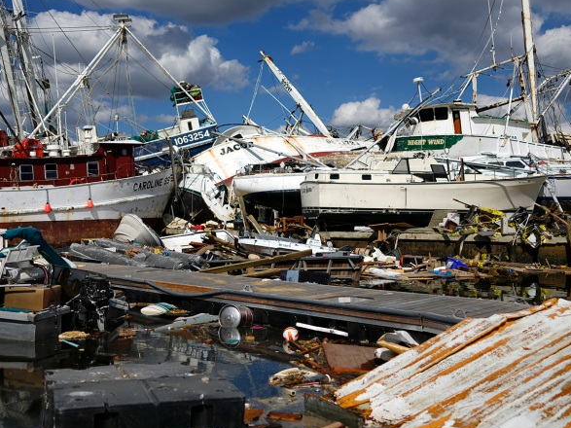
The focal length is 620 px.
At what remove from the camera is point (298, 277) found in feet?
50.0

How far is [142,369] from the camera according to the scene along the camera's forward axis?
6269mm

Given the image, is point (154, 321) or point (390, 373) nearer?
point (390, 373)

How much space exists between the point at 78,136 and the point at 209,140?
10813 millimetres

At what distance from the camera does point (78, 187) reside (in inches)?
1017

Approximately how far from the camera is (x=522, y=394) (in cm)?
612

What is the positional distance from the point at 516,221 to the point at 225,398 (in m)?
20.4

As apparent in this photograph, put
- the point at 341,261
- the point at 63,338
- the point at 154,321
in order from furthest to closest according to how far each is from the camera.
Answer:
the point at 341,261 > the point at 154,321 > the point at 63,338

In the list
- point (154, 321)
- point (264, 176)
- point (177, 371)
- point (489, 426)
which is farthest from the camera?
point (264, 176)

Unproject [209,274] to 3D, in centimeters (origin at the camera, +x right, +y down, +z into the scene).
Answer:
(-190, 152, 1544)

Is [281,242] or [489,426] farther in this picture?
[281,242]

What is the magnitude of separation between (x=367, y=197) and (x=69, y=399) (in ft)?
74.2

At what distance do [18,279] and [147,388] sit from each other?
6.88 m

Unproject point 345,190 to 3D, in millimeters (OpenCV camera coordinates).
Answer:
(2530, -1009, 26585)

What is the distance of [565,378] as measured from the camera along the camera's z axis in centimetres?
635

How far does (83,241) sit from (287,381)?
1709 centimetres

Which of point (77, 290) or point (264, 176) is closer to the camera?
point (77, 290)

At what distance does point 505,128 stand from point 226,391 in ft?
96.5

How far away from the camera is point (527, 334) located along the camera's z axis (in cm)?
734

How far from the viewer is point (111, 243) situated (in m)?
19.8

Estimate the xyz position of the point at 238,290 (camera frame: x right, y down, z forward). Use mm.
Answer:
(-949, 1537, 12486)

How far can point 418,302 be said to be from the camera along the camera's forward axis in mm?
10688

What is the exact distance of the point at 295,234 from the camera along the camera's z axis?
89.2 feet
